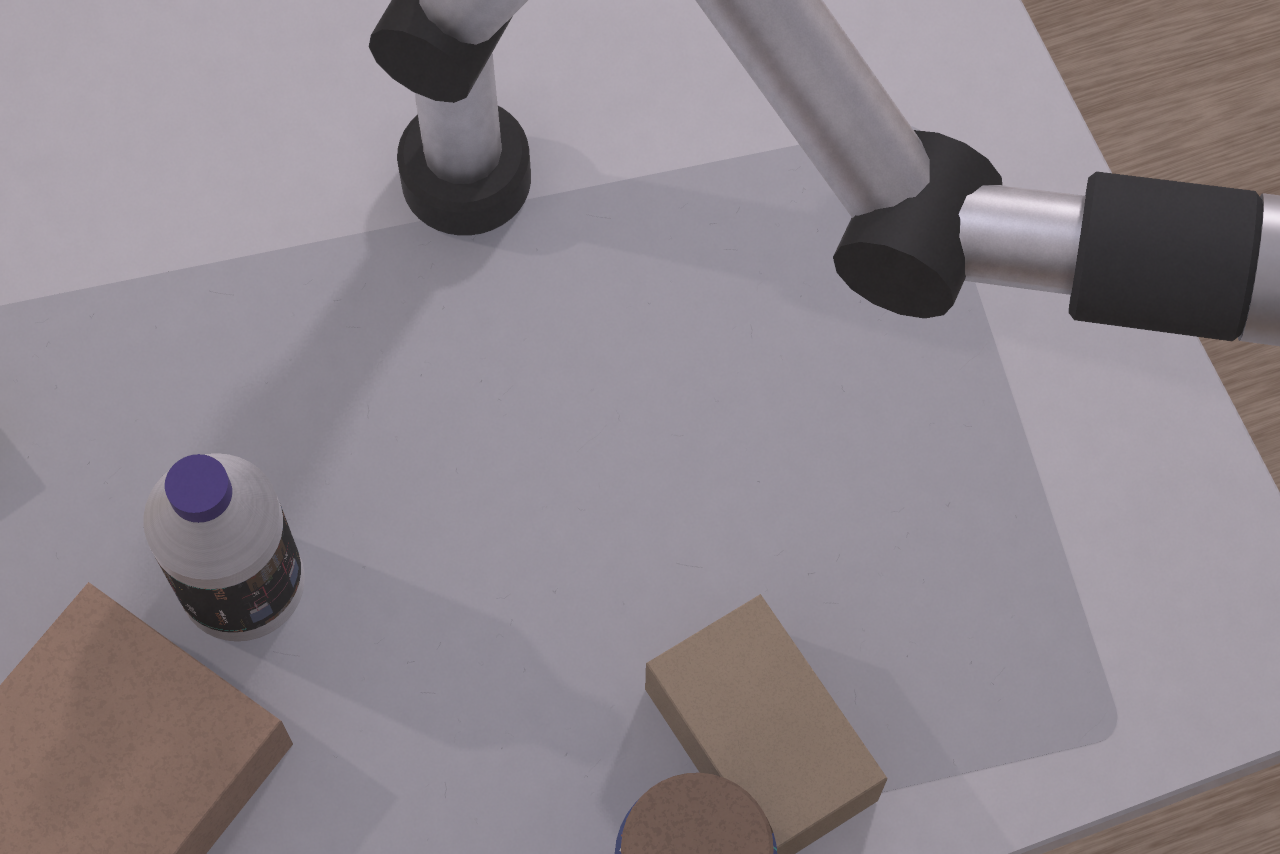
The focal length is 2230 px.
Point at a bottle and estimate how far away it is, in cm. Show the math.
Pixel: (225, 546)
Endpoints: (166, 575), (284, 516)
Span in the image = sqrt((284 - 166)**2 + (575 - 516)**2) = 132 px
Real span ~ 6.3 cm
Depth = focal length * real span / span in the image = 2230 * 6.3 / 132 = 106.4 cm
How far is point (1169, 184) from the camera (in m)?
0.956
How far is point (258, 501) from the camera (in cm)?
108.7
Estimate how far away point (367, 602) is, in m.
1.180
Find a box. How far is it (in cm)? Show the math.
Pixel: (765, 724)
Endpoints: (695, 633), (831, 830)
Span in the image = sqrt((831 - 695)**2 + (830 - 633)**2) = 239 px
Real span ~ 11.9 cm
Depth = focal length * real span / span in the image = 2230 * 11.9 / 239 = 111.0 cm
